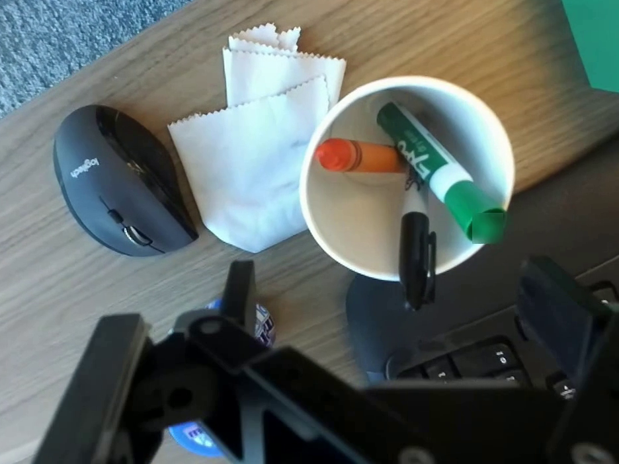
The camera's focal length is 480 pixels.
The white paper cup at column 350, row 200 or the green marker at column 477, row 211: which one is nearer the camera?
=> The green marker.
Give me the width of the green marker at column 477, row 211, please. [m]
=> About 0.017 meters.
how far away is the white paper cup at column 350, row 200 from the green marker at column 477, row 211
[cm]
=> About 8.4 centimeters.
